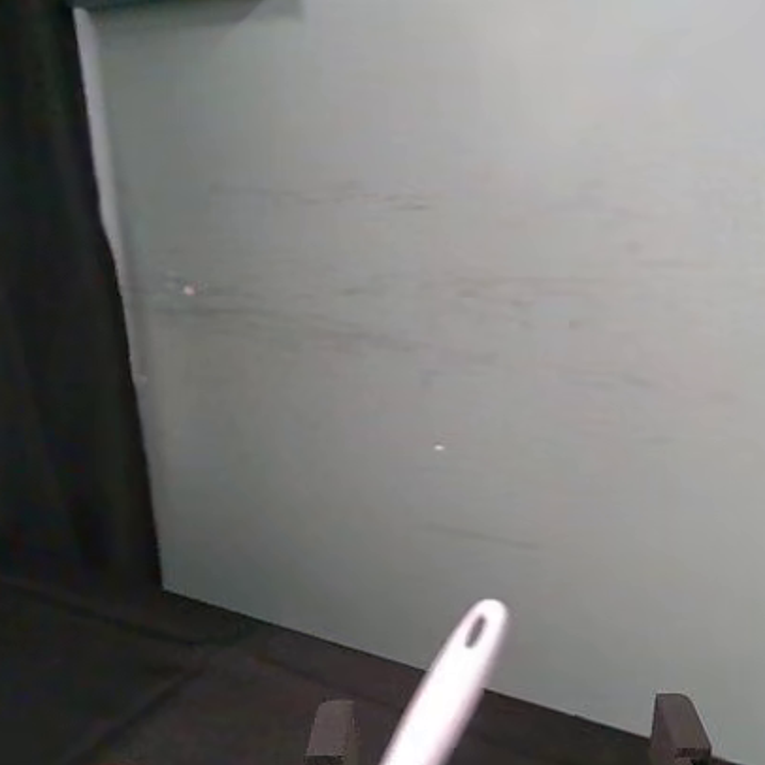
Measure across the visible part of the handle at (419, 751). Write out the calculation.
True size ≈ 1.6 cm
Edge pixels: (392, 738), (443, 763)
Apparent size = √((443 - 392)² + (763 - 738)²) = 57 px
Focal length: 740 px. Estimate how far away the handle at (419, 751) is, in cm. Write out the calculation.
Depth = focal length · true size / apparent size = 740 · 1.6 / 57 = 20.8 cm
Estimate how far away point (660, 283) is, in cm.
62.4
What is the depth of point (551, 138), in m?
0.626
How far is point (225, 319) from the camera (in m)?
0.829
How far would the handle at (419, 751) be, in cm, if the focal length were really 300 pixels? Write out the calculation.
Depth = focal length · true size / apparent size = 300 · 1.6 / 57 = 8.4 cm
